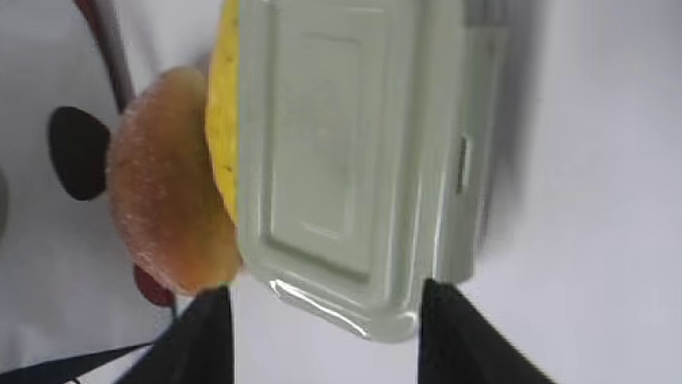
Scanning the image from right to left, would you reach the banana after or before the gripper?
[1] after
[2] before

[1] after

From the wrist camera's view, which side of the banana faces toward the gripper: right or left?
[1] right
[2] left

[1] right

